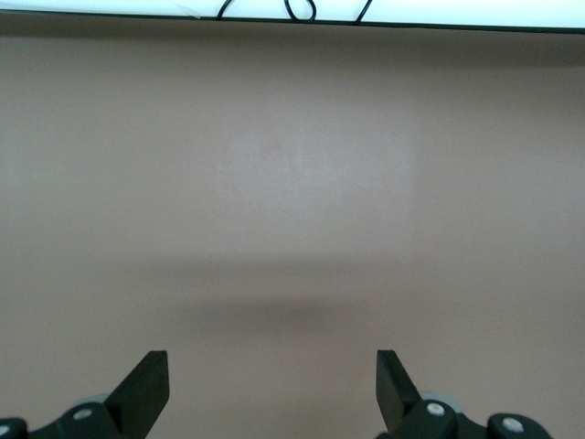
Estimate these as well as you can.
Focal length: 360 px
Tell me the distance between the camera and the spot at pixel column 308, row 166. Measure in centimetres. ~56.4cm
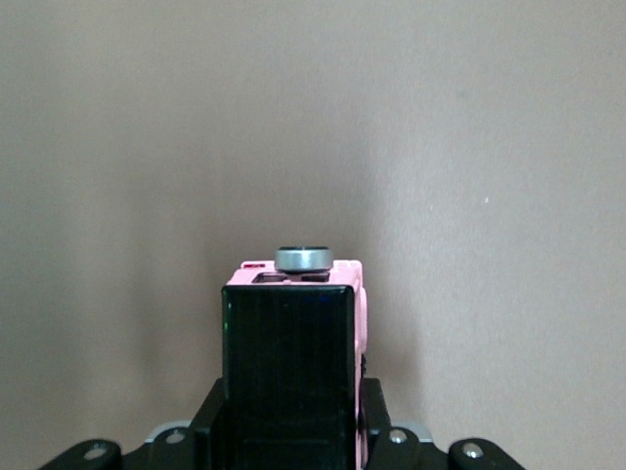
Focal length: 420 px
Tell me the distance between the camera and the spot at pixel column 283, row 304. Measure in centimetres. ~11.9cm
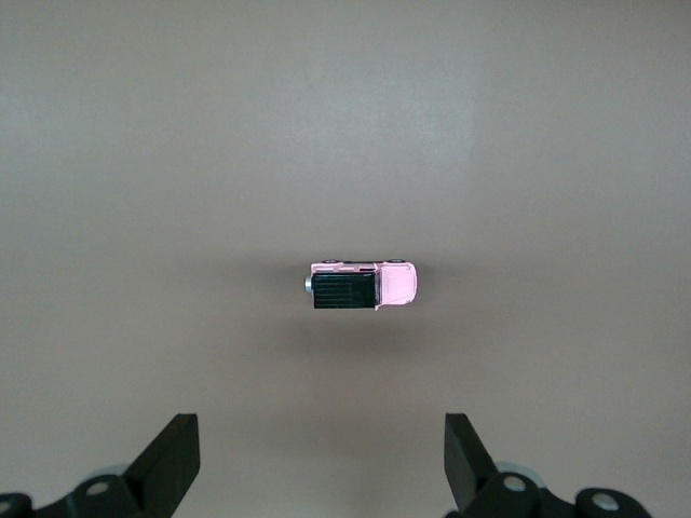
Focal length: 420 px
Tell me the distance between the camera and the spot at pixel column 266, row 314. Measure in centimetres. ~53.5cm
